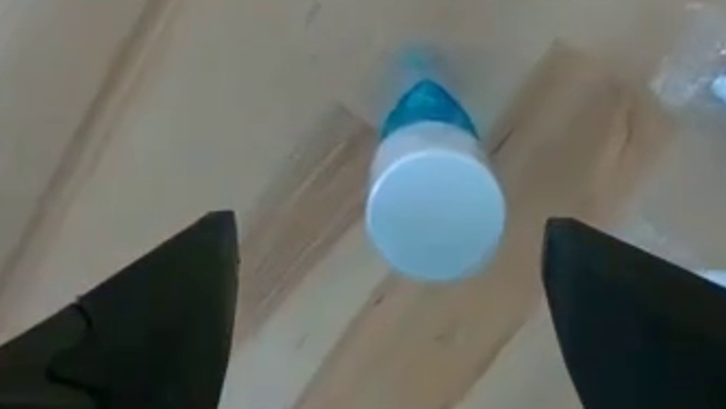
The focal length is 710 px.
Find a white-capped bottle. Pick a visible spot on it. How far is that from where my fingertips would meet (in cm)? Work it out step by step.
Where the fingertips would meet: pixel (393, 245), depth ≈ 11.0 cm
White-capped bottle: pixel (435, 186), depth ≈ 11.3 cm
Ahead = object depth - fingertip depth = 11.3 - 11.0 = 0.3 cm
Right of the fingertips ≈ 0.7 cm
Down from the fingertips ≈ -0.9 cm
Straight-line distance = sqrt(ahead^2 + right^2 + down^2) = sqrt(0.3^2 + 0.7^2 + (-0.9)^2) = 1.2 cm
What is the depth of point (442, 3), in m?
0.195
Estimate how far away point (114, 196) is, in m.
0.217
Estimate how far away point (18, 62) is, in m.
0.209
